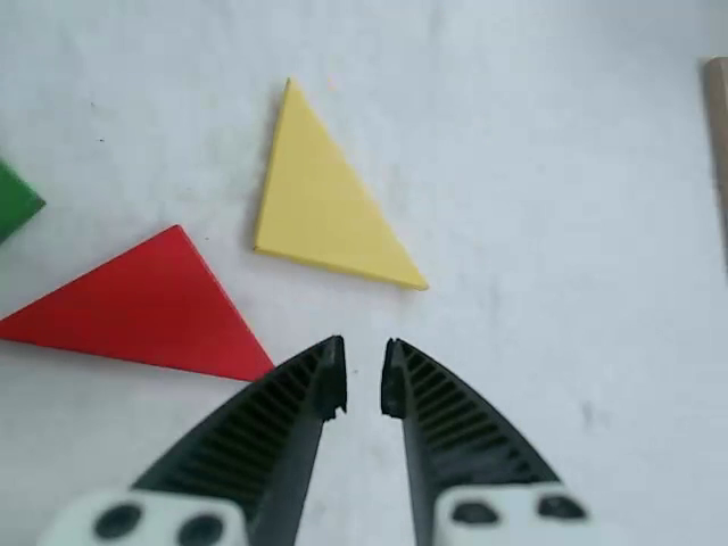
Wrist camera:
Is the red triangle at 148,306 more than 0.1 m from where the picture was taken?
Yes

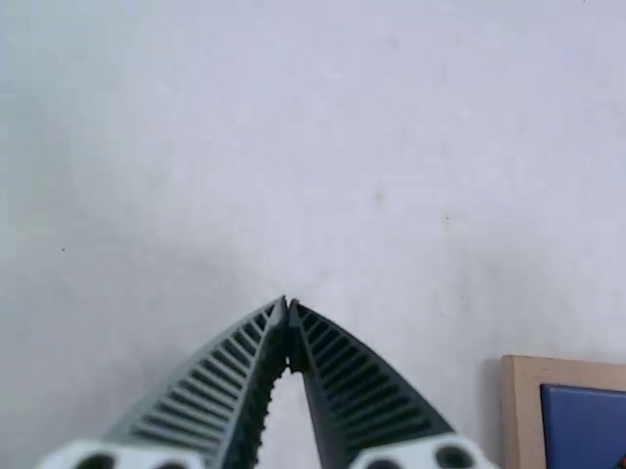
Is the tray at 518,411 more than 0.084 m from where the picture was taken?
Yes

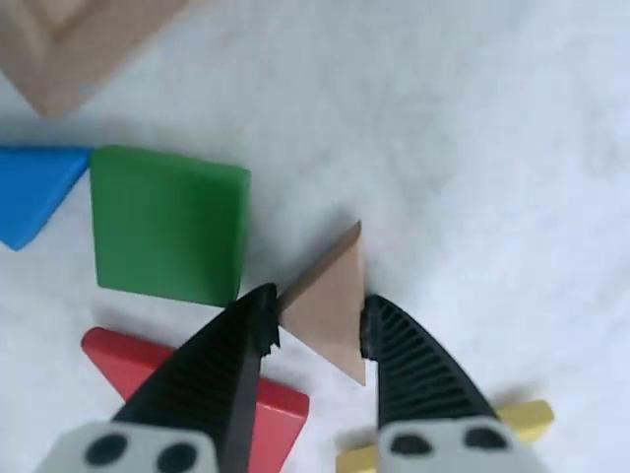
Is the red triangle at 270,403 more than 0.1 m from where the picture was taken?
Yes

